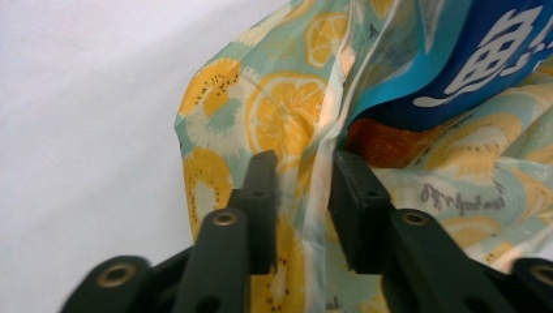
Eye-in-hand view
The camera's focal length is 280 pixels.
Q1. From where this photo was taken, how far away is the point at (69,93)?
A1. 224 mm

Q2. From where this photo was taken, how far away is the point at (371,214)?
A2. 73 mm

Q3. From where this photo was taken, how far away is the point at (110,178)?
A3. 203 mm

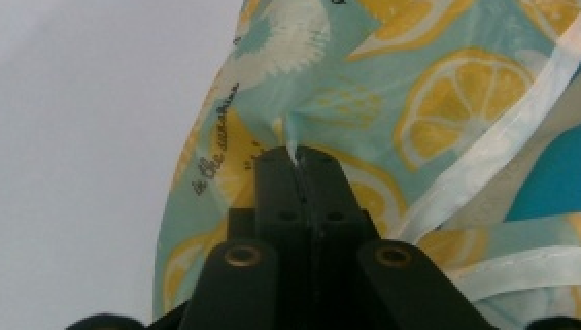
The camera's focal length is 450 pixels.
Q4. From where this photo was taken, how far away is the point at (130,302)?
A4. 293 mm

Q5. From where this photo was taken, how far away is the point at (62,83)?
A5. 307 mm

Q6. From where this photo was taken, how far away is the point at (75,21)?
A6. 318 mm

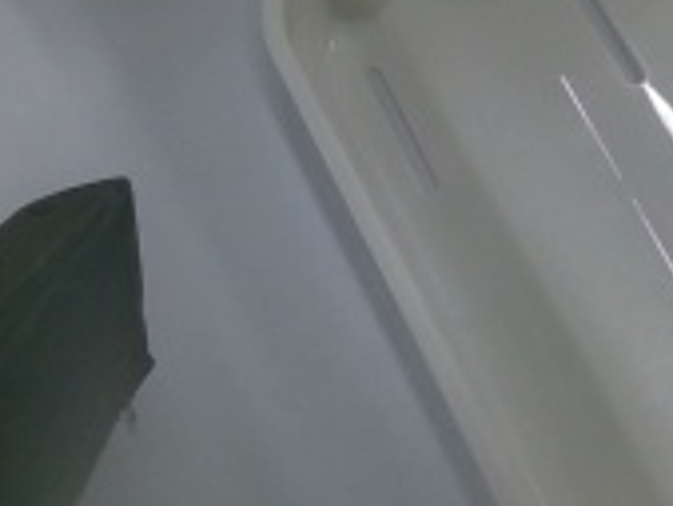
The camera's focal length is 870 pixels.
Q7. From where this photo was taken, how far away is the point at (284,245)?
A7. 215 mm

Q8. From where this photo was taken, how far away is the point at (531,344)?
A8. 197 mm

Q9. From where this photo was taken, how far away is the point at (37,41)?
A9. 239 mm

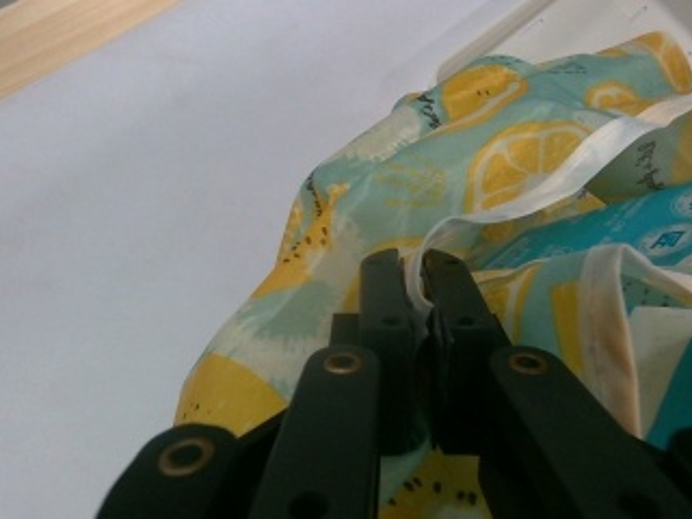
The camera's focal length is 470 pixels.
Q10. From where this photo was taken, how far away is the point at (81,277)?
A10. 292 mm

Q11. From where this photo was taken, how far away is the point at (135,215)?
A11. 307 mm

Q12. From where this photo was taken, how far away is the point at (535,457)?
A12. 54 mm

